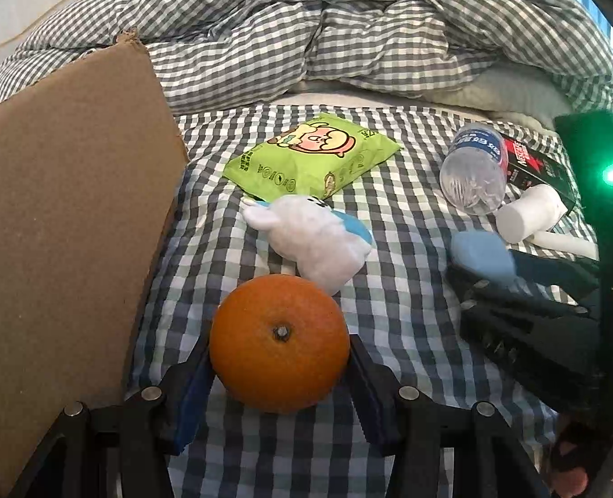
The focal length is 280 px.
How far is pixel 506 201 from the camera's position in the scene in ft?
0.738

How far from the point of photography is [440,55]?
0.932 ft

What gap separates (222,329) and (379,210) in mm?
165

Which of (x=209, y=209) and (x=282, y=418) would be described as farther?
(x=209, y=209)

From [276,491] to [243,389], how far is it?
0.069 metres

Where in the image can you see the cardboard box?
[33, 230]

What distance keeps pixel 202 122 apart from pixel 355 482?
413 millimetres

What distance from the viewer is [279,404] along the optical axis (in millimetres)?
87

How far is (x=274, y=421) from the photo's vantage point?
119 millimetres

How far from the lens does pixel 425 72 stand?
0.301 meters

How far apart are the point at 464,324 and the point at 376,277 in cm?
6.5

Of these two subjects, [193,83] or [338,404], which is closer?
[338,404]

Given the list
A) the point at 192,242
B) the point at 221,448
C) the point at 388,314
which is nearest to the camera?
the point at 221,448

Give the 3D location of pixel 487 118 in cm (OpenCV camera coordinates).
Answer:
(30.9, -22.3, 35.8)

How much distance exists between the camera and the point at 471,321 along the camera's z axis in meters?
0.134

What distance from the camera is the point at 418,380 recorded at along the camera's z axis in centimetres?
12.8

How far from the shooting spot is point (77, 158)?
2.88 inches

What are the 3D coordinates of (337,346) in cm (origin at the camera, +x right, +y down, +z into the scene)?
(1.1, 3.4, 9.4)
